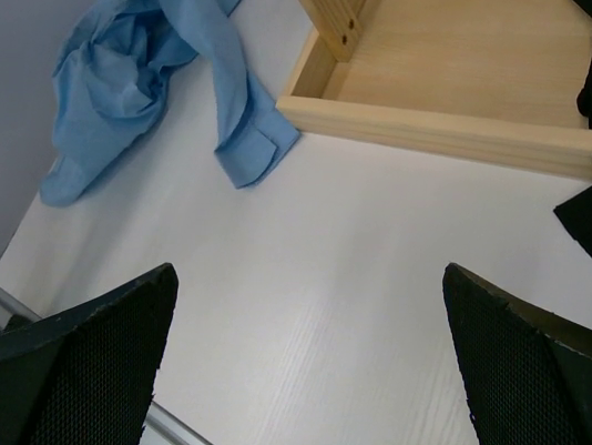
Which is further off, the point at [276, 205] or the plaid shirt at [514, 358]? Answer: Not in view.
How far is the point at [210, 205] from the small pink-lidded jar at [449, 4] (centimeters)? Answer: Not in the image.
